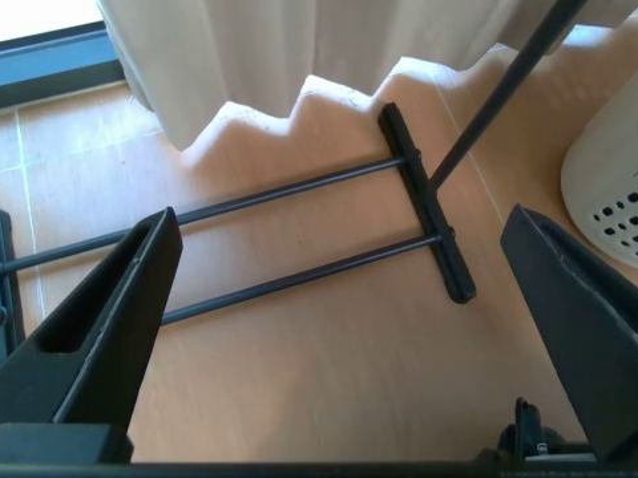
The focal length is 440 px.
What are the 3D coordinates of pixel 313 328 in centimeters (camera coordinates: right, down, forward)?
(-1.0, 15.4, 75.0)

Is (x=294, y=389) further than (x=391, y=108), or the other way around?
(x=391, y=108)

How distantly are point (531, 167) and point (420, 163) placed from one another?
24.0 centimetres

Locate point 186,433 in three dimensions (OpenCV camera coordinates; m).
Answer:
(-0.207, 0.305, 0.677)

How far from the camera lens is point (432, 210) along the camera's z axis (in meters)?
0.800

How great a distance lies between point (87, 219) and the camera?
0.783 metres

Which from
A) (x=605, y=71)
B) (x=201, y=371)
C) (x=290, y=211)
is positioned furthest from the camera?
(x=605, y=71)

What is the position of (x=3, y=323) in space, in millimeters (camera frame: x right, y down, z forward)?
(-509, 136, 691)

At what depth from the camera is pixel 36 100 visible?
33.24 inches

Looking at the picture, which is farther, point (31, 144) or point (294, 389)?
point (31, 144)

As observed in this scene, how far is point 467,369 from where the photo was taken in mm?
742

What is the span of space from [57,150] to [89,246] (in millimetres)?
220

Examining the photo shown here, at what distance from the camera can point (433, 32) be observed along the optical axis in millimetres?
822

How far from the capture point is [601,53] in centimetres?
98.7

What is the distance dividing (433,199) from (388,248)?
0.124 m

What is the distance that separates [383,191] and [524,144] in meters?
0.319

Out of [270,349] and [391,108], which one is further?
[391,108]

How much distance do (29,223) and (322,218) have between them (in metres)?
0.528

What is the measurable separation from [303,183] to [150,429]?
490mm

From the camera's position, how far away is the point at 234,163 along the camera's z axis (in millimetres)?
845

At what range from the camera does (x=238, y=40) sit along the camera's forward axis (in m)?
0.676

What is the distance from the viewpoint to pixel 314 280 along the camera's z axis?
779 millimetres

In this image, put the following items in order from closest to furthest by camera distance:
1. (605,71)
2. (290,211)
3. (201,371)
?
1. (201,371)
2. (290,211)
3. (605,71)
